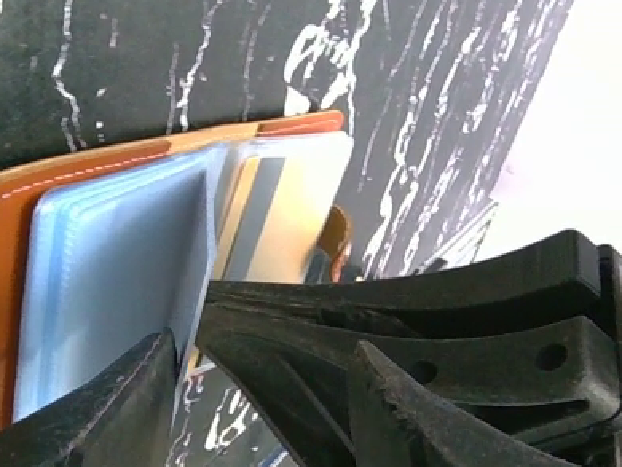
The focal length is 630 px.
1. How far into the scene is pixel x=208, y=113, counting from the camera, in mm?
177mm
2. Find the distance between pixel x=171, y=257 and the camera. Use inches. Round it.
7in
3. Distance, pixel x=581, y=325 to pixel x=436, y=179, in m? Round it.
0.32m
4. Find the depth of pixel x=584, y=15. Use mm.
680mm
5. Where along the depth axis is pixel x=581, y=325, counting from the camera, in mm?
149mm
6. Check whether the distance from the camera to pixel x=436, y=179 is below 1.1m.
yes
